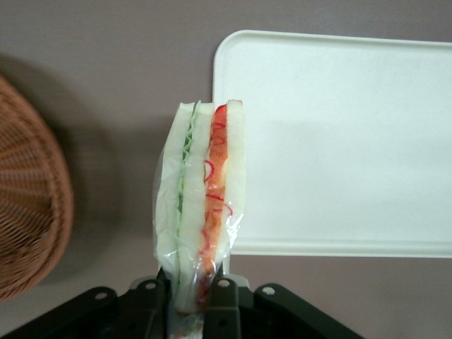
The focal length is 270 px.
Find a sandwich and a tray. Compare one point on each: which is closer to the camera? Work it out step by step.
Sandwich: pixel (203, 205), depth ≈ 14.6 cm
Tray: pixel (339, 141), depth ≈ 33.3 cm
Depths: 14.6 < 33.3
Closer: sandwich
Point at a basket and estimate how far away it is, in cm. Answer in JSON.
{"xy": [27, 205], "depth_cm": 33.5}
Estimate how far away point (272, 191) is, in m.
0.348
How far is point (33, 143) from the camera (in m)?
0.266
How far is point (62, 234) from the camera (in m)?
0.297
